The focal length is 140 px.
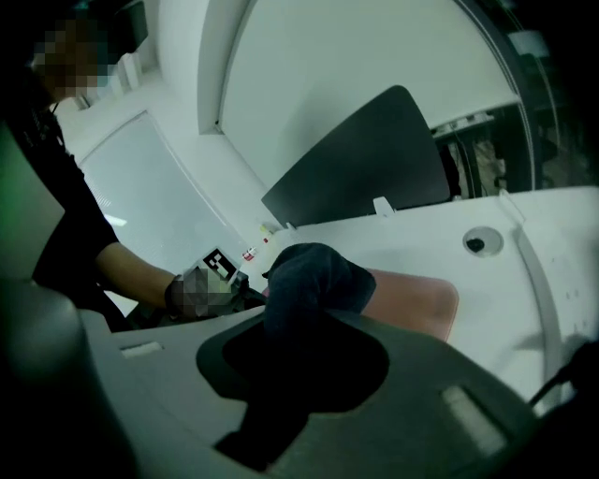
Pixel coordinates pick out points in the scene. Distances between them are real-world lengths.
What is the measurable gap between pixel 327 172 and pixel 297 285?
359mm

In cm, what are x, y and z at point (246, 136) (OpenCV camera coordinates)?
(-32.3, -64.1, 74.5)

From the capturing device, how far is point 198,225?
88.6cm

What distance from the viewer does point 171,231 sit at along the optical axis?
791mm

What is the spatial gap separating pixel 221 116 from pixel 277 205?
0.829 metres

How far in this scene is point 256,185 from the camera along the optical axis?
40.19 inches

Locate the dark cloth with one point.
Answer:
(314, 282)

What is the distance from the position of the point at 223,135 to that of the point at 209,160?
25.2 cm

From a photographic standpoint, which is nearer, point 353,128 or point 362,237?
point 353,128

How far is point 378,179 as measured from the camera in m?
0.280

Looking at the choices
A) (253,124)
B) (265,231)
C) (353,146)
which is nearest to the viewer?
(353,146)

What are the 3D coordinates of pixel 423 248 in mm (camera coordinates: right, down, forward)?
(212, 18, 193)

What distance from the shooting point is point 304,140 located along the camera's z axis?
0.532m

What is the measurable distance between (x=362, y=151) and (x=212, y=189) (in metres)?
0.999

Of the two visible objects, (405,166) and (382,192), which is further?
(382,192)

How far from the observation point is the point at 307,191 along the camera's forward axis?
48.1cm

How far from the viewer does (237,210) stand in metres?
0.968

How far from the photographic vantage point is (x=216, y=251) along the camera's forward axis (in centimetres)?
21.7
